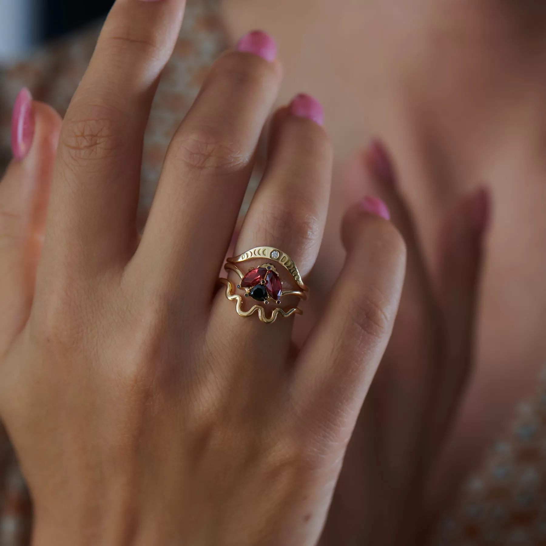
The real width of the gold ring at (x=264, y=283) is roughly 2cm.
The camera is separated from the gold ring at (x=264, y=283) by 16cm.
